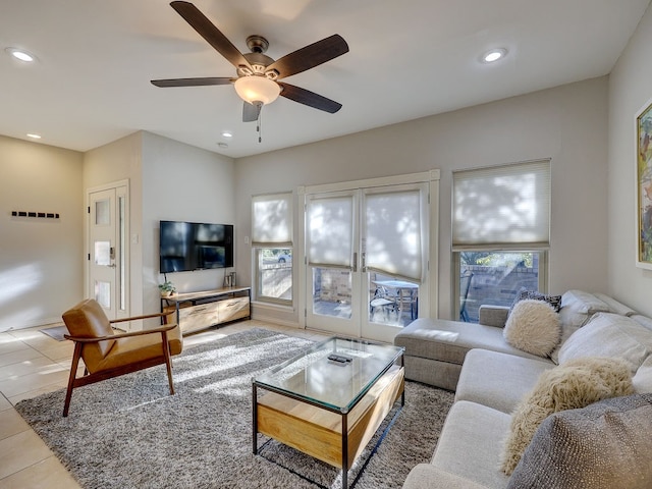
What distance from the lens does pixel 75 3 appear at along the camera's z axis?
1876 millimetres

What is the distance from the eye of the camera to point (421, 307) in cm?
357

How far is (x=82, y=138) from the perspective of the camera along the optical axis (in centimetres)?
427

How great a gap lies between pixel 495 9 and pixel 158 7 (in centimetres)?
213

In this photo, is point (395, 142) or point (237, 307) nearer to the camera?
point (395, 142)

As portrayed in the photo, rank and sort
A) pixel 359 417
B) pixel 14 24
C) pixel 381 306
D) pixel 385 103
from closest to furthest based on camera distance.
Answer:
pixel 359 417
pixel 14 24
pixel 385 103
pixel 381 306

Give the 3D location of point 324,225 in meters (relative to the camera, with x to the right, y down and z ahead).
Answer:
(-0.02, -0.27, 4.27)

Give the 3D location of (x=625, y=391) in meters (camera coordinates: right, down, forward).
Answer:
(1.00, 0.49, 1.01)

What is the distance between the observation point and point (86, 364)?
229cm

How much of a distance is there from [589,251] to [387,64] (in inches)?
97.0

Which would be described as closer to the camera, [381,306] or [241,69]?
[241,69]

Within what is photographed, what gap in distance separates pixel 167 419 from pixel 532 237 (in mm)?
3544

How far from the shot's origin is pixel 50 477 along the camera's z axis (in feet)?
5.42

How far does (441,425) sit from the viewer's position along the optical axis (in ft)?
6.86

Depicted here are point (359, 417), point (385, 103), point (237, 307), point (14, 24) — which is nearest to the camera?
point (359, 417)

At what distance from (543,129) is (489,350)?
219 cm

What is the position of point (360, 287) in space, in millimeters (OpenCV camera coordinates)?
(451, 572, 3990)

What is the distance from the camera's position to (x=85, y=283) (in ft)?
16.3

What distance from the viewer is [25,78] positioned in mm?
2693

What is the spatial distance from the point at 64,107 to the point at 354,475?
4.38 meters

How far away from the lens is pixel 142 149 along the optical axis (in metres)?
3.93

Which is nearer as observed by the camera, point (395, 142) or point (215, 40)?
point (215, 40)

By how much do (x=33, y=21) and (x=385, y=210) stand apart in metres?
3.41
